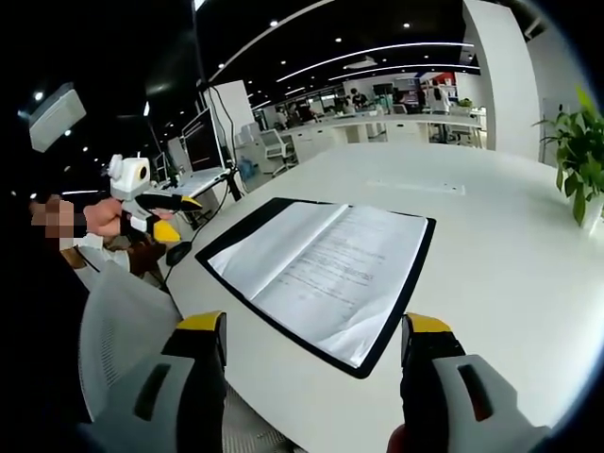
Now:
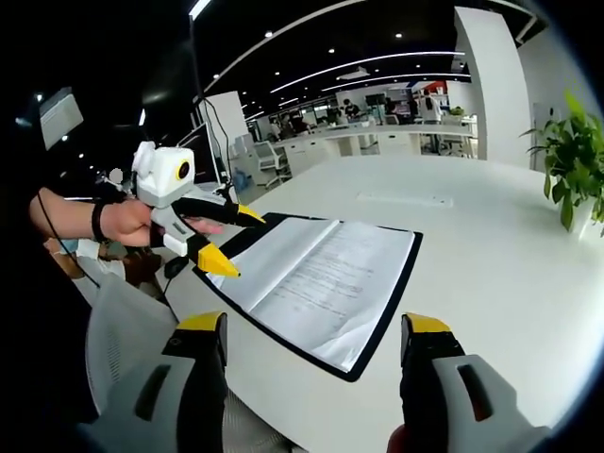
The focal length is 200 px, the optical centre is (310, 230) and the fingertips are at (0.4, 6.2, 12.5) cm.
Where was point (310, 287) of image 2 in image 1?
[317, 273]
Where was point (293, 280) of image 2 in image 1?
[298, 266]
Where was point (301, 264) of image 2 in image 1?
[308, 249]
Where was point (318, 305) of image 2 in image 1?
[326, 293]
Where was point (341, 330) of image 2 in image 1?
[350, 321]
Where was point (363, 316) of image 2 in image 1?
[374, 306]
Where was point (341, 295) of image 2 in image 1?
[350, 283]
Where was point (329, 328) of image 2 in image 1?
[338, 319]
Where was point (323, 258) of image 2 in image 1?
[331, 243]
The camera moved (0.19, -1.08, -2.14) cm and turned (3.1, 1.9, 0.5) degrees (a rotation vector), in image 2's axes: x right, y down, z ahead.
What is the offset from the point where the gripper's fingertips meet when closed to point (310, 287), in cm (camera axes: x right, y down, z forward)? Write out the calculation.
In image 1: (317, 273)
Lens distortion: small
With the camera's turn undone = (317, 273) rotated by (-3.1, -1.9, -0.5) degrees = (311, 284)
Disparity in y = 284 − 287 = -3 px, too small to triangulate
Estimated depth ≈ 31.7 cm
Right of the camera ≈ -0.1 cm
Down from the camera ≈ 9.3 cm
Offset = (right, down, depth) − fingertips = (-0.1, 9.3, 31.7) − (0.4, 6.2, 12.5) = (-0.5, 3.1, 19.2) cm
Between the fingers? no
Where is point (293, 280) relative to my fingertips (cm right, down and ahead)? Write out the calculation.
In image 1: (298, 266)
Lens distortion: small
With the camera's turn undone = (298, 266) rotated by (-3.1, -1.9, -0.5) degrees = (292, 278)
Disparity in y = 278 − 280 = -2 px, too small to triangulate
Estimated depth ≈ 34.0 cm
Right of the camera ≈ -3.0 cm
Down from the camera ≈ 8.8 cm
Offset = (right, down, depth) − fingertips = (-3.0, 8.8, 34.0) − (0.4, 6.2, 12.5) = (-3.4, 2.6, 21.5) cm
Between the fingers? no
